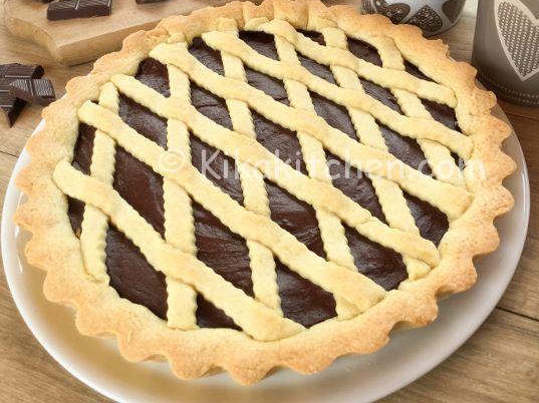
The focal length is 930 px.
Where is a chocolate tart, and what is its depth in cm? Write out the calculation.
Position in the image: (264, 187)
Endpoints: (19, 224), (501, 151)
Size in pixels = √((501 − 19)² + (224 − 151)²) = 487 px
True size ≈ 25.5 cm
Depth = focal length × true size ÷ size in pixels = 930 × 25.5 ÷ 487 = 48.7 cm
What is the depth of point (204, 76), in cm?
55.0
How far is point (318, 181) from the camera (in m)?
0.49
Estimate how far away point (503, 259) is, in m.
0.47
